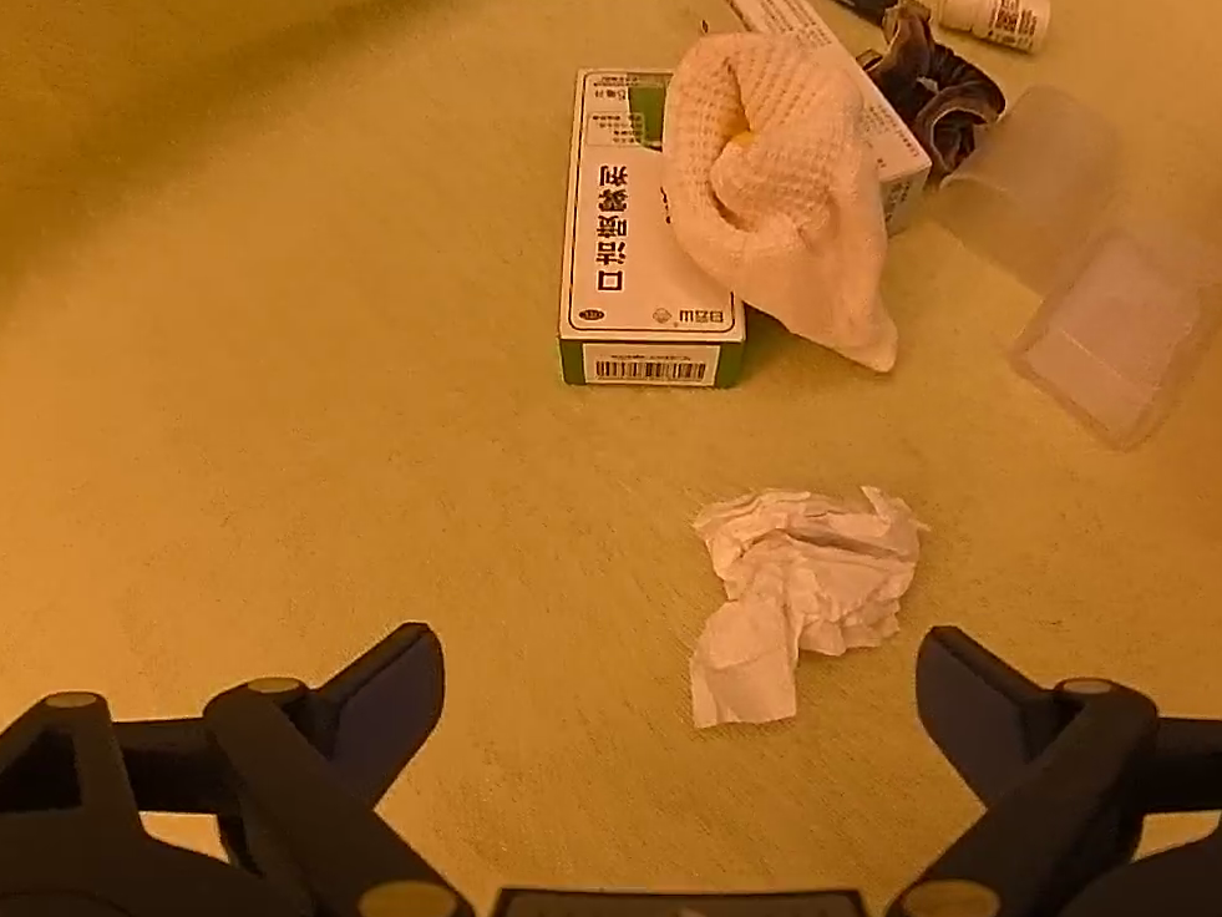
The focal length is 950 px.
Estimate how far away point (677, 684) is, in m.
0.261
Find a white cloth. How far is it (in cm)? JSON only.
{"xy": [771, 181], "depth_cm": 23.9}
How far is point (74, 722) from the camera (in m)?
0.081
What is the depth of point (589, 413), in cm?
29.0
